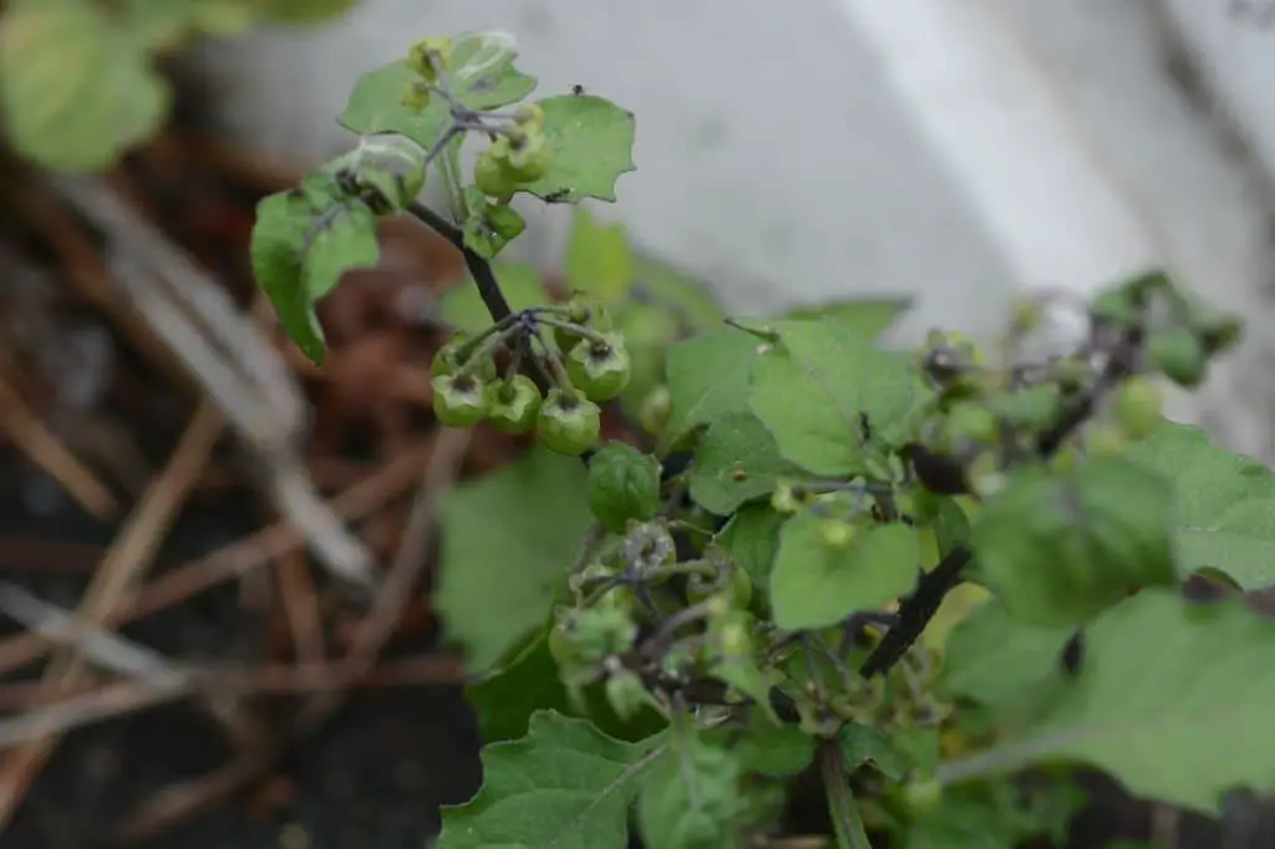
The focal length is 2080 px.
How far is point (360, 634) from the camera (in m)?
0.35
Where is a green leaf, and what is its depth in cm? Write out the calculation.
Location: (509, 550)
Endpoints: (468, 664), (554, 454)
Size in pixels = sqrt((554 - 468)^2 + (664 - 454)^2) = 227 px
Physical size: about 3.2 cm
Depth = focal length * physical size / size in pixels = 2080 * 3.2 / 227 = 29.3 cm
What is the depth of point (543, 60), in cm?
34.8
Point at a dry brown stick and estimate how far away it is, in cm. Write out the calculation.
Location: (222, 364)
Endpoints: (85, 176), (371, 585)
Size in pixels = sqrt((371 - 85)^2 + (585 - 176)^2) = 499 px
Physical size: about 8.5 cm
Depth = focal length * physical size / size in pixels = 2080 * 8.5 / 499 = 35.4 cm
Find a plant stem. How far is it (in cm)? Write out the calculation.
Location: (471, 262)
Endpoints: (421, 203), (511, 315)
Size in pixels = sqrt((511 - 421)^2 + (315 - 203)^2) = 144 px
Physical size: about 1.4 cm
Depth = focal length * physical size / size in pixels = 2080 * 1.4 / 144 = 20.2 cm
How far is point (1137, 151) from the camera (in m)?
0.34
